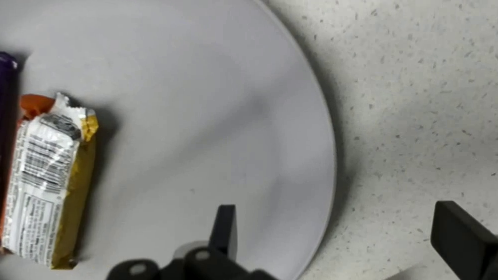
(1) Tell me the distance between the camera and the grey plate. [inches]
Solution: 8.7
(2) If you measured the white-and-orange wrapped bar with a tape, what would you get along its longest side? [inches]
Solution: 4.4
